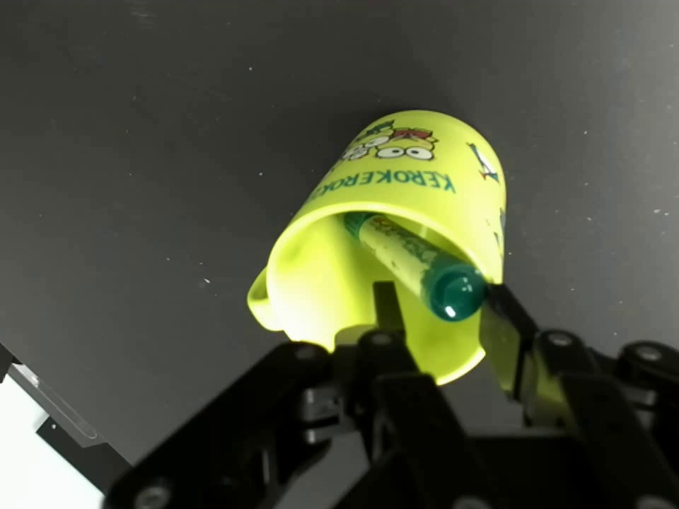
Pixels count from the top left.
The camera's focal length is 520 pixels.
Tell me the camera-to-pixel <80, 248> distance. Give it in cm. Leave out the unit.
36.9
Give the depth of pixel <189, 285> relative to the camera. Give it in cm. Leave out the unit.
35.7
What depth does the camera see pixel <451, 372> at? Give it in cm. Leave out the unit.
19.4
